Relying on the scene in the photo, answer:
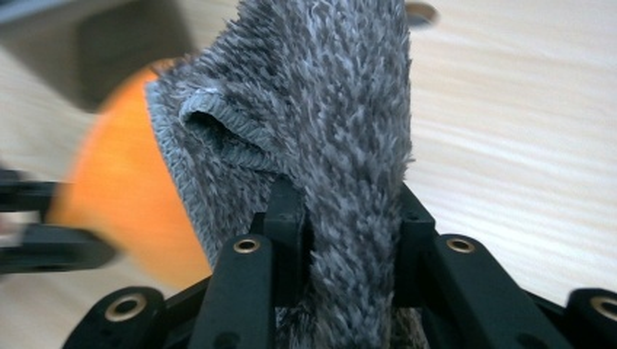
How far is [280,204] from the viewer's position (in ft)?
0.263

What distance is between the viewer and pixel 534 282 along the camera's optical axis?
0.576 feet

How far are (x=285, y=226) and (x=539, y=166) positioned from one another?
0.708 ft

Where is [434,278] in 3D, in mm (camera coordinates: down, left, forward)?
(22, -27, 66)

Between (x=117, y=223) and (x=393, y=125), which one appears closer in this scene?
(x=393, y=125)

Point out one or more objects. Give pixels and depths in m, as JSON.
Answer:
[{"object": "grey towel", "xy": [328, 109], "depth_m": 0.071}]

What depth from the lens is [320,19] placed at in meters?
0.071

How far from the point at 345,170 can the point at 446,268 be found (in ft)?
0.093

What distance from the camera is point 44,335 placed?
7.49 inches

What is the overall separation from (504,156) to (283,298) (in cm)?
20.9

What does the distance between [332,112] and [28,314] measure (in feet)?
0.802

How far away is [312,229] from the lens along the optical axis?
7.8cm

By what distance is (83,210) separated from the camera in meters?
0.141

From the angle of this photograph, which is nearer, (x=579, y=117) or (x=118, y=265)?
(x=118, y=265)

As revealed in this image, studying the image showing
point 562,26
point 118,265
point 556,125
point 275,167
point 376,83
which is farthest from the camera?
point 562,26

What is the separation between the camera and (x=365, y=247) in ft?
0.228

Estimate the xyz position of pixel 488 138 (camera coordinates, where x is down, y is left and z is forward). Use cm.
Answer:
(-2.6, -13.3, 23.1)

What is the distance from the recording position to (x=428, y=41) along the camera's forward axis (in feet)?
0.979
